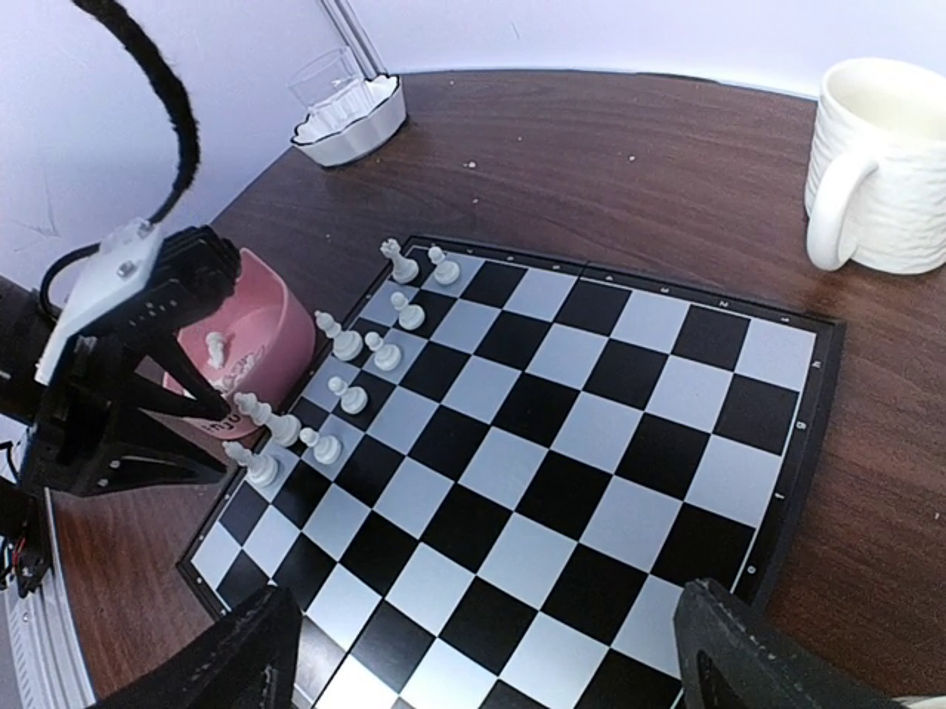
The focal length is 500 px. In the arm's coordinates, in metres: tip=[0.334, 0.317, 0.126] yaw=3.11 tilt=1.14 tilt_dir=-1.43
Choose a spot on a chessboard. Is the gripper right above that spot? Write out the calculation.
Chessboard: at (589, 436)
Going straight down, the gripper lands at: (583, 650)
Offset right in the image ~ 0.012 m
Offset up in the image ~ 0.090 m
Image right, in the arm's axes = (cos(yaw), sin(yaw)) = (cos(3.11), sin(3.11)) = (-1.000, 0.032)
Image up, in the arm's axes = (-sin(yaw), cos(yaw)) = (-0.032, -1.000)
Move = offset right * image right + offset up * image up = 0.012 * (-1.000, 0.032) + 0.090 * (-0.032, -1.000) = (-0.015, -0.090) m
New position = tip + move = (0.334, 0.317) + (-0.015, -0.090) = (0.319, 0.227) m
Length of the move = sqrt((-0.015)**2 + (-0.090)**2) = 0.091 m
Lined up (within 0.02 m)? 0.091 >= 0.02, so no
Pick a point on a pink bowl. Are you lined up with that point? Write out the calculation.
Pink bowl: at (260, 316)
Going straight down, the gripper lands at: (583, 650)
Offset right in the image ~ -0.226 m
Offset up in the image ~ 0.248 m
Image right, in the arm's axes = (cos(yaw), sin(yaw)) = (cos(3.11), sin(3.11)) = (-1.000, 0.032)
Image up, in the arm's axes = (-sin(yaw), cos(yaw)) = (-0.032, -1.000)
Move = offset right * image right + offset up * image up = -0.226 * (-1.000, 0.032) + 0.248 * (-0.032, -1.000) = (0.218, -0.255) m
New position = tip + move = (0.334, 0.317) + (0.218, -0.255) = (0.552, 0.062) m
Length of the move = sqrt(0.218**2 + (-0.255)**2) = 0.335 m
Lined up (within 0.02 m)? 0.335 >= 0.02, so no
